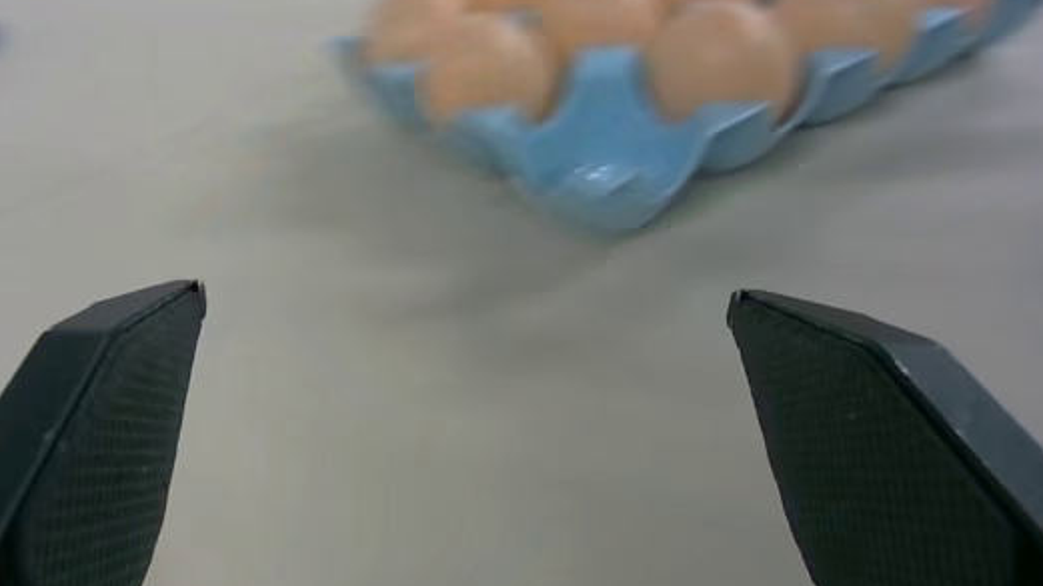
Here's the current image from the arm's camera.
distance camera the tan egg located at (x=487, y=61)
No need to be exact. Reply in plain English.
Estimated at 9 inches.
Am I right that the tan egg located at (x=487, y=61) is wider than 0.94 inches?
yes
